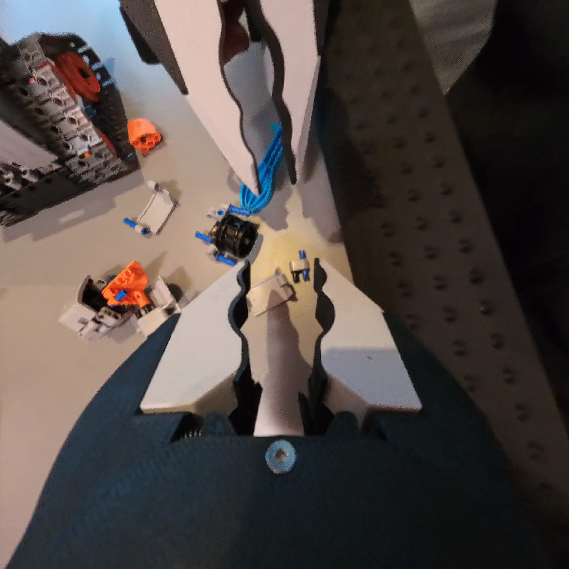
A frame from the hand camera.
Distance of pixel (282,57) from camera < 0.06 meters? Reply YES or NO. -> NO
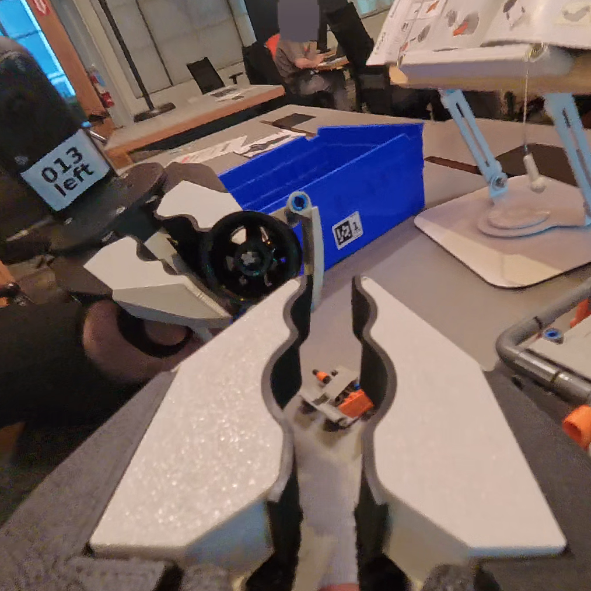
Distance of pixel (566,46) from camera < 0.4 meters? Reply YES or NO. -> YES
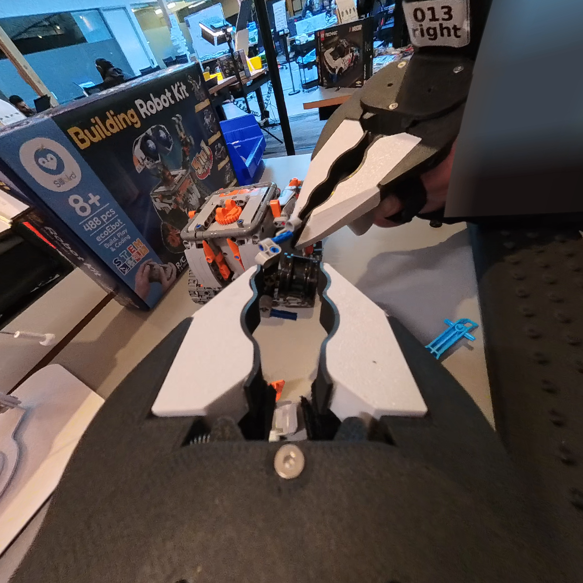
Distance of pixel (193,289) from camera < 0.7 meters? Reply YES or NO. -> YES
